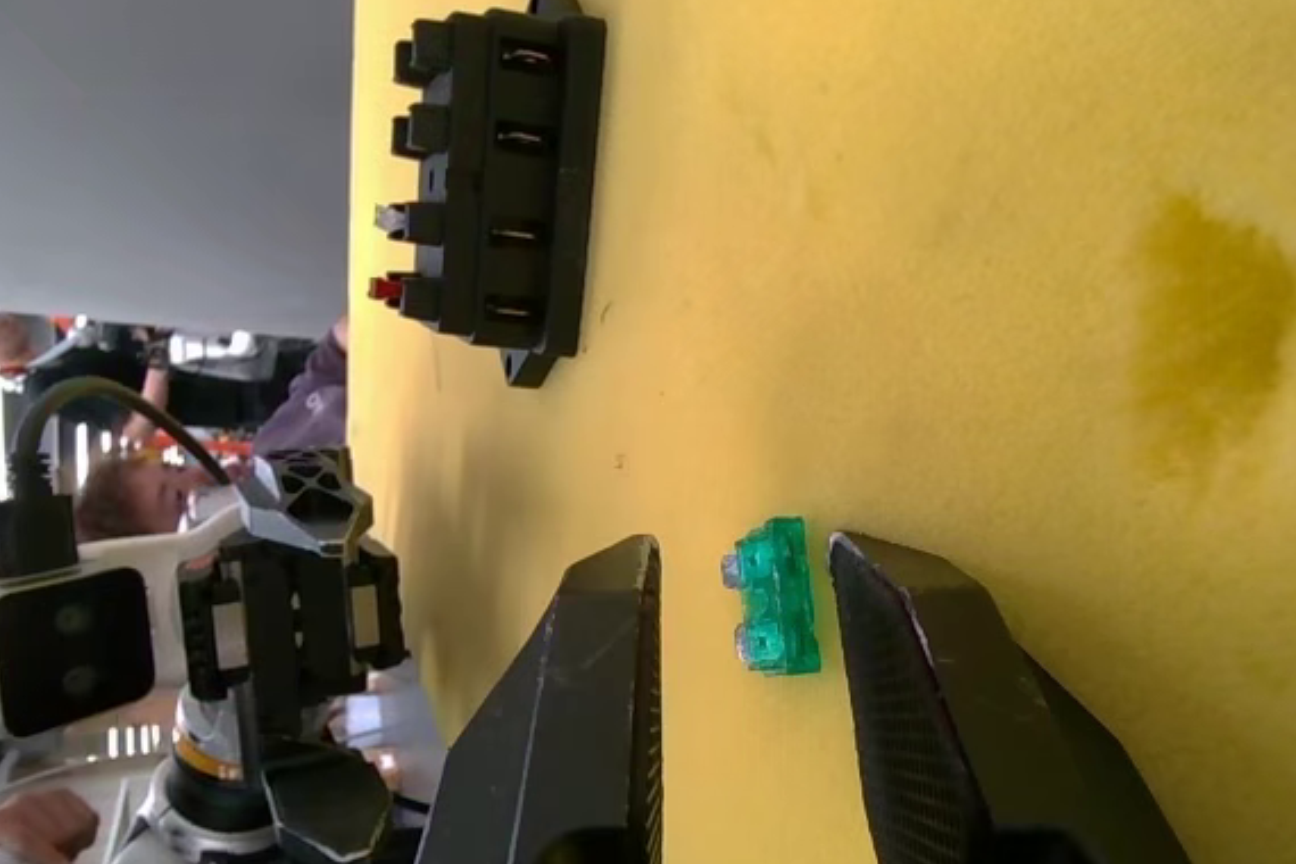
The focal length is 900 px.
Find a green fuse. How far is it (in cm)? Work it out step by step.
Position in the image: (776, 599)
Endpoints: (761, 523), (779, 675)
Size in pixels = √((779 − 761)² + (675 − 523)²) = 153 px
Physical size ≈ 1.8 cm
Distance from the camera = focal length × physical size ÷ size in pixels = 900 × 1.8 ÷ 153 = 10.6 cm
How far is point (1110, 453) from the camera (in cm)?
7.1
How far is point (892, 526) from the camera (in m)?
0.096
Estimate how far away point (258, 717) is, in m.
0.249
